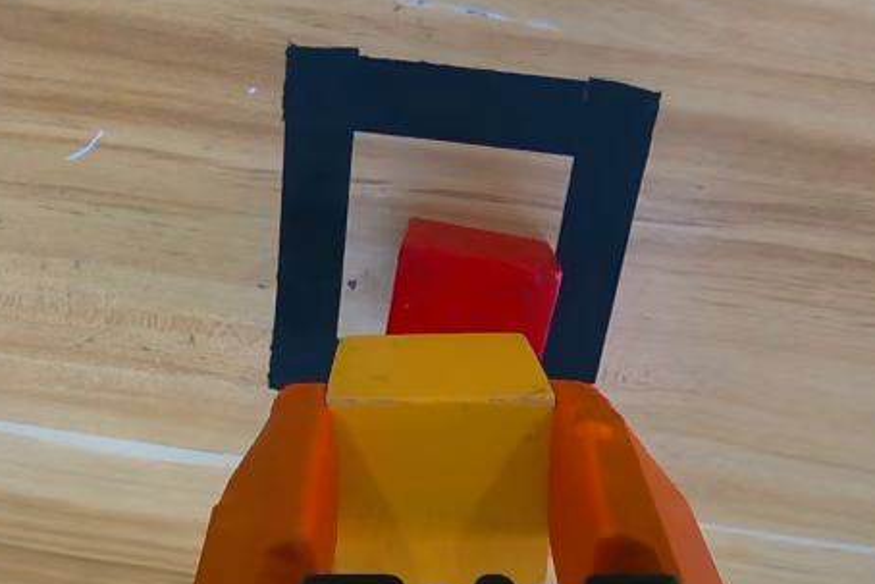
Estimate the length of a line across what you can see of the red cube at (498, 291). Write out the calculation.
Real size ≈ 4.1 cm
Opposite edges: (395, 274), (558, 301)
Size in the image = √((558 - 395)² + (301 - 274)²) = 165 px
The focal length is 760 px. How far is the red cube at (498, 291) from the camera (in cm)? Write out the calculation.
Depth = focal length × real size / size in the image = 760 × 4.1 / 165 = 18.9 cm
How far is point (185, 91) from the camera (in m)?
0.214
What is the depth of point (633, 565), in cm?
10.0
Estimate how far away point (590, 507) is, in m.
0.112
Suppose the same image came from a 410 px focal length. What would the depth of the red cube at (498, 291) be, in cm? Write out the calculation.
Depth = focal length × real size / size in the image = 410 × 4.1 / 165 = 10.2 cm
